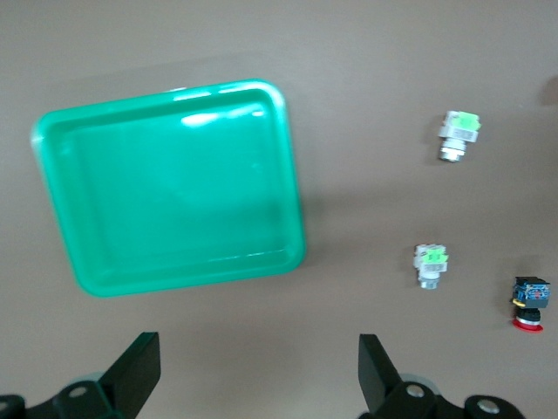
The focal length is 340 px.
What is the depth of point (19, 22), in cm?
43.9
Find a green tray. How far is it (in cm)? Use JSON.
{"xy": [171, 185], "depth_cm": 48.3}
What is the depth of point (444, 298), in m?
0.521
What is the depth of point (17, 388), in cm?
56.0
